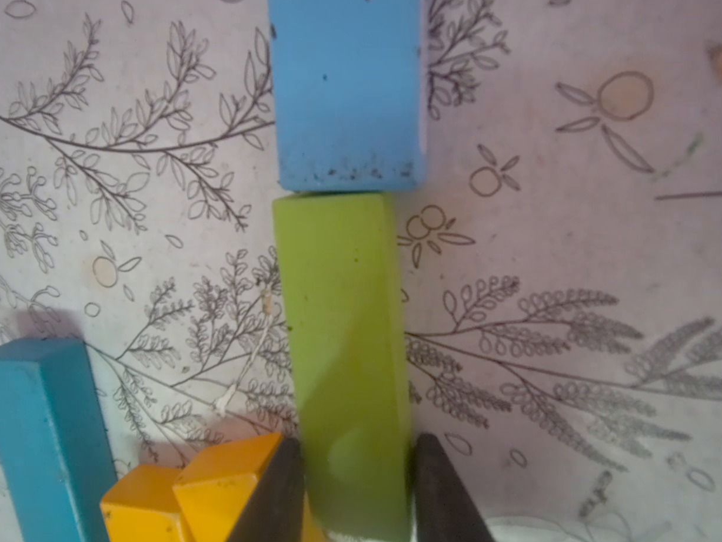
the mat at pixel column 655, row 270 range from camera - 0.08 metres
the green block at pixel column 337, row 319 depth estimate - 0.08 metres
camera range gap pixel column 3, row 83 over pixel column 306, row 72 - 0.04 metres
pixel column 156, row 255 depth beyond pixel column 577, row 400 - 0.02 metres
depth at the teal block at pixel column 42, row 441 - 0.12 metres
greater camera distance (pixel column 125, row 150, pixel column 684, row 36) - pixel column 125, row 150
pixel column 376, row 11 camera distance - 0.06 metres
